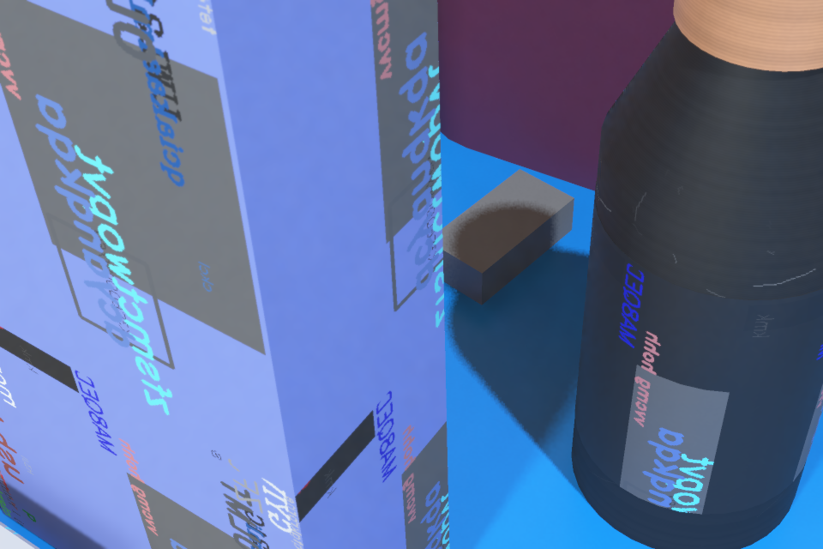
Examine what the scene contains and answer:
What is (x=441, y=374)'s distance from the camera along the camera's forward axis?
20.5 centimetres

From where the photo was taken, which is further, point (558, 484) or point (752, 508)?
point (558, 484)

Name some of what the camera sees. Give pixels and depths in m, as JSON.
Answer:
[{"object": "block", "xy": [503, 234], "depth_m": 0.311}]

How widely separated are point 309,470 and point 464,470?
0.328 feet

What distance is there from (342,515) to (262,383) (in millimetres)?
40

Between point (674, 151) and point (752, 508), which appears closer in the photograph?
point (674, 151)

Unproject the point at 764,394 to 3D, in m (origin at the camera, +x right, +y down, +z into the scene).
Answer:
(0.063, 0.021, 0.220)

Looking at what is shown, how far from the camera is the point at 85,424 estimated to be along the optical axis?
0.680ft

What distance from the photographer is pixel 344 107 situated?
147 millimetres

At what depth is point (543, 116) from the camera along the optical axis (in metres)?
0.331

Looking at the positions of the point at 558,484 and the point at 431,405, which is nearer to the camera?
the point at 431,405

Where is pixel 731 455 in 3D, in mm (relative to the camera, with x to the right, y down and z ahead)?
(60, 34, 231)

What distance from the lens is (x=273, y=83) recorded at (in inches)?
5.25

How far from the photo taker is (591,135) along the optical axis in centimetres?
32.6

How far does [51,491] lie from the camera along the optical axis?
23.9 centimetres

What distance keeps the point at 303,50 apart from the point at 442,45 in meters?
0.205

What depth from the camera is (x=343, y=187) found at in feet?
0.507

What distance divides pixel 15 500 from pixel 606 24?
17.5cm
